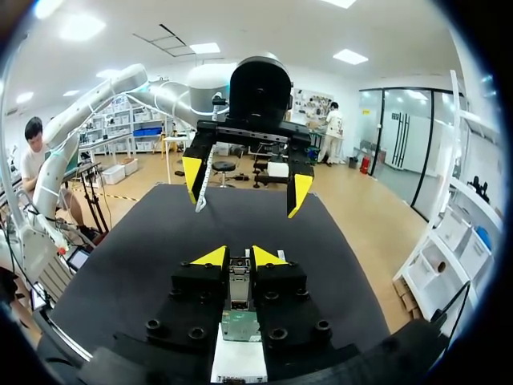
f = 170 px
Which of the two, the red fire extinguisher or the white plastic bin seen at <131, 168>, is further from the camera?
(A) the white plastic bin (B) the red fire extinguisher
(B) the red fire extinguisher
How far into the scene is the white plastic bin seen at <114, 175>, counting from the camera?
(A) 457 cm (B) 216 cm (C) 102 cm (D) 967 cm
(B) 216 cm
